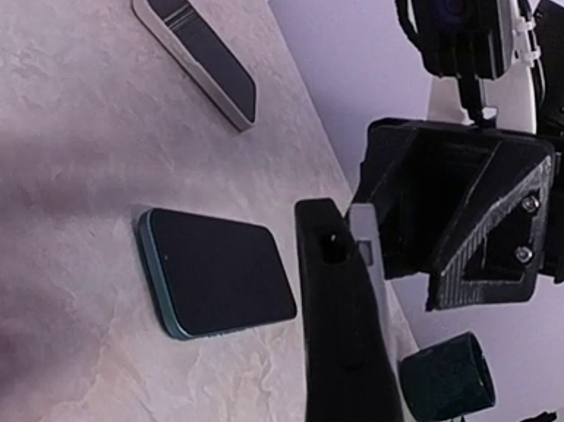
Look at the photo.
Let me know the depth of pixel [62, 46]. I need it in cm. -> Approx. 26.7 cm.
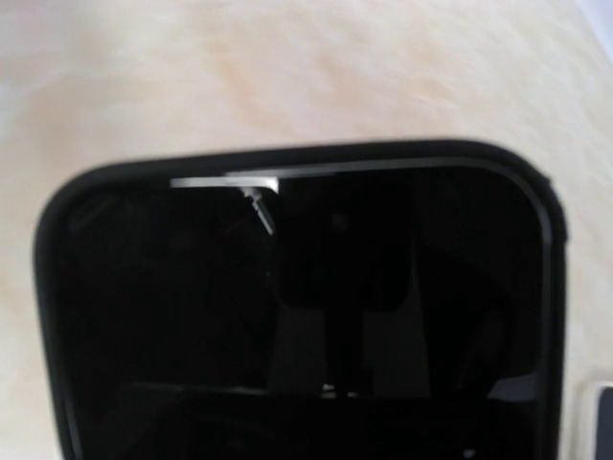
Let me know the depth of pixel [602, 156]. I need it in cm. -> Approx. 31.9 cm.
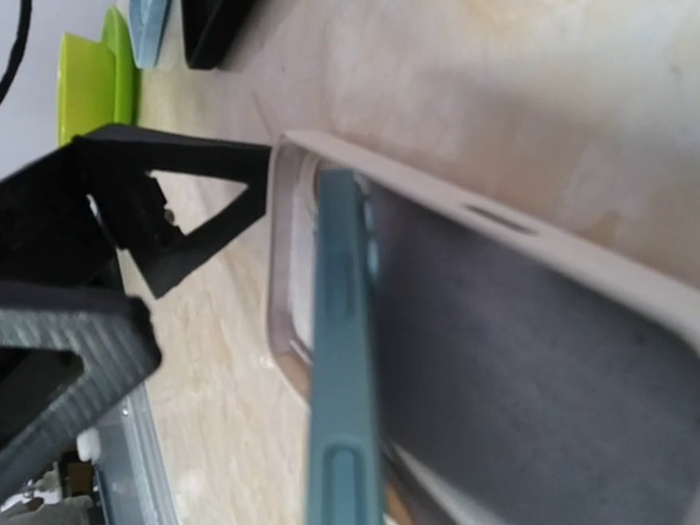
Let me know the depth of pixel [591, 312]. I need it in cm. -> Approx. 9.6 cm.
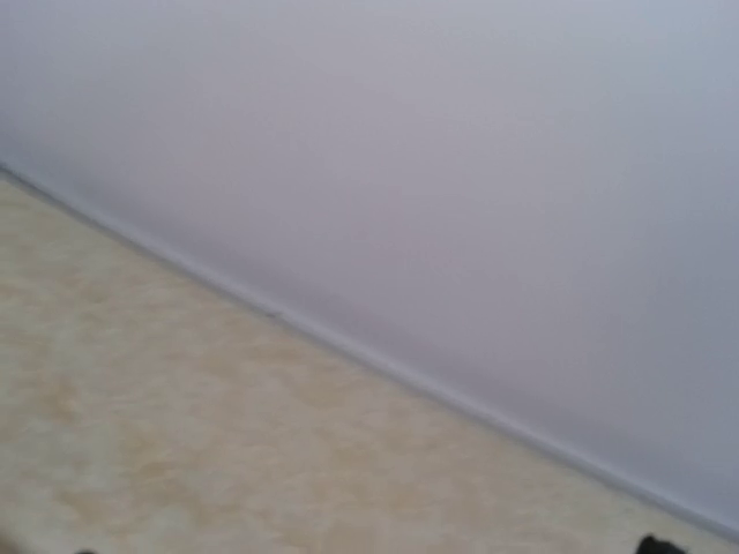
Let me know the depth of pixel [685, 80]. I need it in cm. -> Approx. 41.3 cm.
